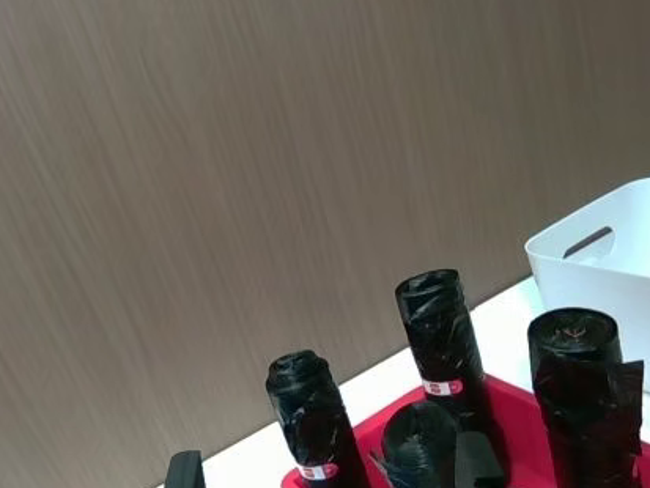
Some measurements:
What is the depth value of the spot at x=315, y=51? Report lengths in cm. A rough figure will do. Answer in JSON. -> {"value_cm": 58}
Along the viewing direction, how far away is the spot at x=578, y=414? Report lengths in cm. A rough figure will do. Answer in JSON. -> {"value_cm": 32}
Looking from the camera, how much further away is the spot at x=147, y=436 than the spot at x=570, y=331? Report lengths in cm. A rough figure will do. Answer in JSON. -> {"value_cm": 23}
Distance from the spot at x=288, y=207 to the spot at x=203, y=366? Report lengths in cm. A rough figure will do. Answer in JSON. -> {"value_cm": 17}
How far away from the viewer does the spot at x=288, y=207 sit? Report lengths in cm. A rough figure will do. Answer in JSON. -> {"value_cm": 59}
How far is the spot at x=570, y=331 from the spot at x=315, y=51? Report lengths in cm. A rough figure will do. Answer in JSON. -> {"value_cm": 36}
